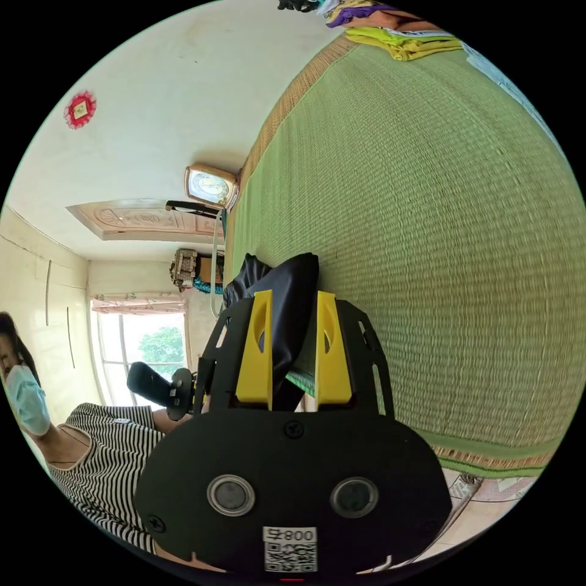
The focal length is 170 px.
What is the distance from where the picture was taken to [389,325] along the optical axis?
18.1 cm

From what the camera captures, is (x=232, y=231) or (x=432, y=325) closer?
(x=432, y=325)

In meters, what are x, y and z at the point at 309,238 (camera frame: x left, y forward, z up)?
(-0.027, 0.319, 0.116)

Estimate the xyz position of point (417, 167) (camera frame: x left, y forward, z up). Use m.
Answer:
(-0.143, 0.136, 0.154)

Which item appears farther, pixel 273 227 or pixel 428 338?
pixel 273 227

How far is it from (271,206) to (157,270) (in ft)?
11.625

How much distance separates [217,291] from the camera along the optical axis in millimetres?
2967

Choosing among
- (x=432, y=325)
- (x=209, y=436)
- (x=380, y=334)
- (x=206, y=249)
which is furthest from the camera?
(x=206, y=249)

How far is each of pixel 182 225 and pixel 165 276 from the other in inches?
64.64

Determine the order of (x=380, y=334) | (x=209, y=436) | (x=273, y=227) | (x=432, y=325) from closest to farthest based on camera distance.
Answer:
(x=209, y=436), (x=432, y=325), (x=380, y=334), (x=273, y=227)

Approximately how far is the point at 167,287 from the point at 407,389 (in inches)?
152.12

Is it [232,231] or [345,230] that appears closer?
[345,230]

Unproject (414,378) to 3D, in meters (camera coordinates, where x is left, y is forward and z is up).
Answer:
(-0.128, 0.146, -0.085)

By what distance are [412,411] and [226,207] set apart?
156.7cm

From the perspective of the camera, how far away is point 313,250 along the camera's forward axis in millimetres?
309

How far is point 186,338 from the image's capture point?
10.085 feet

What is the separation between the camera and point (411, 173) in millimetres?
144

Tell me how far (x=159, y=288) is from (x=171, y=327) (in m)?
0.844

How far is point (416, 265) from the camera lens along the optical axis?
6.03 inches

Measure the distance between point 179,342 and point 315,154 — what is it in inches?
156.02

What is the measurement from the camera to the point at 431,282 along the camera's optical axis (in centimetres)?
13.9

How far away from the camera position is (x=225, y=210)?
1320 millimetres

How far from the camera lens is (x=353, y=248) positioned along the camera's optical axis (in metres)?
0.230
